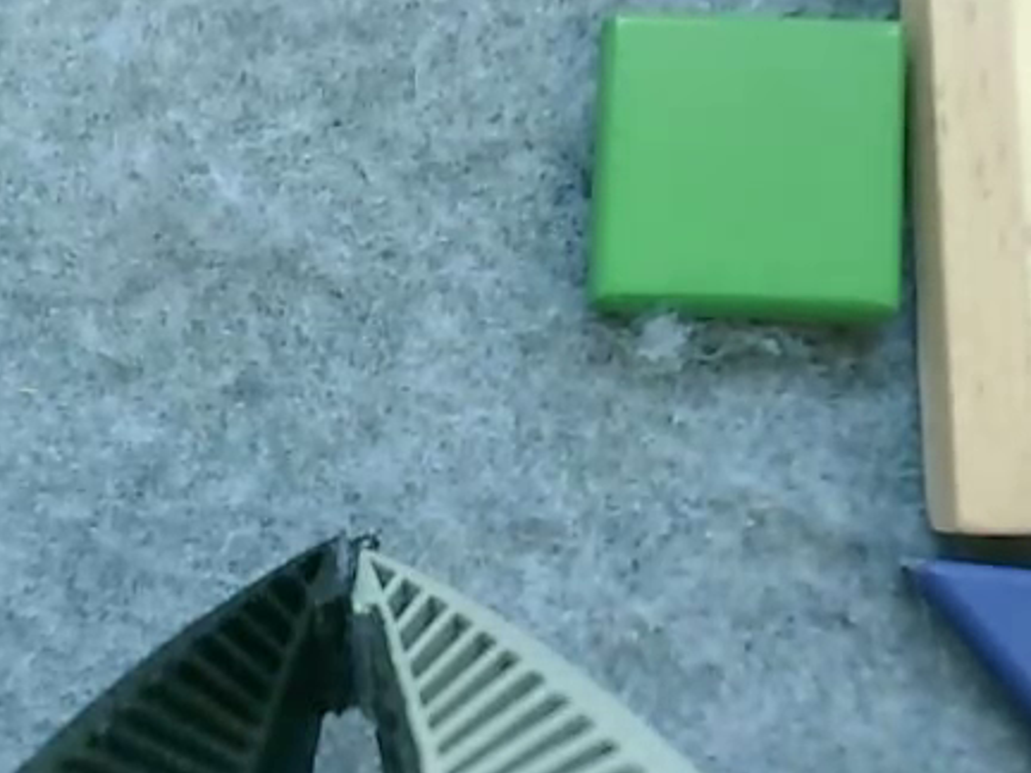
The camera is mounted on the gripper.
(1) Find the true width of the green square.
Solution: 35 mm
